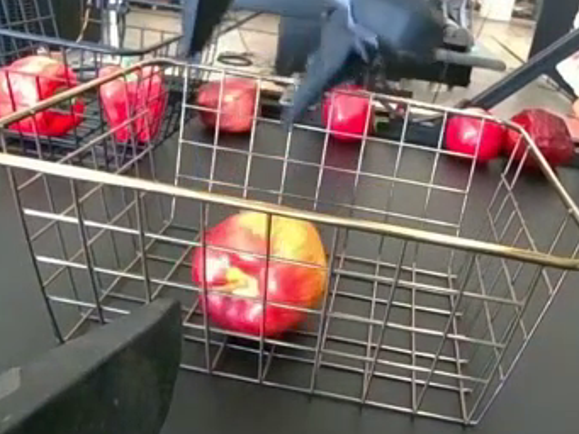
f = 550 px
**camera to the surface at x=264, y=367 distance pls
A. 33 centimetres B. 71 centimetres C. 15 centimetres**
A

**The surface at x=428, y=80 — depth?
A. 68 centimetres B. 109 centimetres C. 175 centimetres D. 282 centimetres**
B

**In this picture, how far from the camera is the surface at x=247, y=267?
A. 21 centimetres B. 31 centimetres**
B

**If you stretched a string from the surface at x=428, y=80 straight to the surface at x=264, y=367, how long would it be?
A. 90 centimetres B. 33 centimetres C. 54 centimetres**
A

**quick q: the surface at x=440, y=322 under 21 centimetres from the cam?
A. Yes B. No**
B

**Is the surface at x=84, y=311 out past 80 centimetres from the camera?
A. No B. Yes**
A

